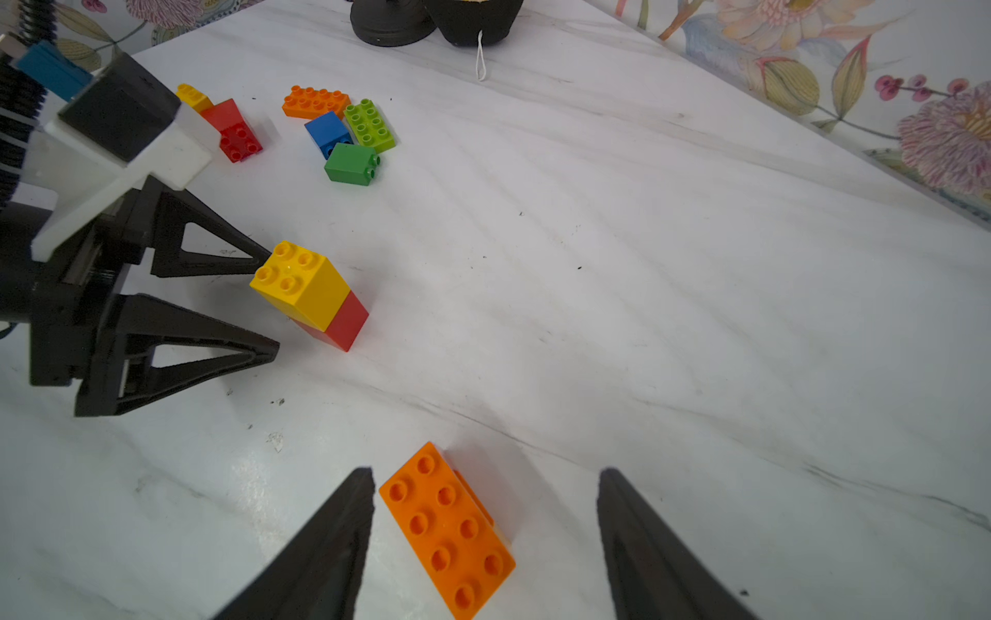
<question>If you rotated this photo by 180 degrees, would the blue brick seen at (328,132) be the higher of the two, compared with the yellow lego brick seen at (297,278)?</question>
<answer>No</answer>
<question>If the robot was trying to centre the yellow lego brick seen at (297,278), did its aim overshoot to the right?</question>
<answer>Yes</answer>
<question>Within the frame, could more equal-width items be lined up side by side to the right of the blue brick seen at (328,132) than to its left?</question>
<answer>Yes</answer>
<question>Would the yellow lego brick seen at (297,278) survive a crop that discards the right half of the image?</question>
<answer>Yes</answer>
